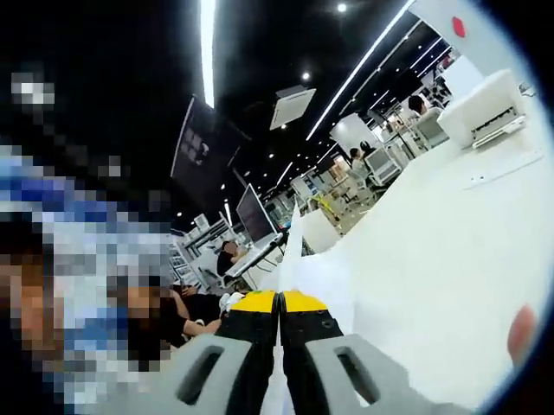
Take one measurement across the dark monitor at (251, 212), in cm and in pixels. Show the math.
Physical span ≈ 22.2 cm
Opposite edges: (242, 196), (265, 236)
Span in the image = sqrt((265 - 242)^2 + (236 - 196)^2) = 46 px
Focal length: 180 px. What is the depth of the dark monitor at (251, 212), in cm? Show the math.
Distance from the camera = focal length * physical span / span in the image = 180 * 22.2 / 46 = 86.9 cm
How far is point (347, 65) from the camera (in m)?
2.88
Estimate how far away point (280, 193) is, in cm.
513.2
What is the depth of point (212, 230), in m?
4.66
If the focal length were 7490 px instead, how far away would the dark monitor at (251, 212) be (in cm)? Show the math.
Distance from the camera = focal length * physical span / span in the image = 7490 * 22.2 / 46 = 3614.7 cm
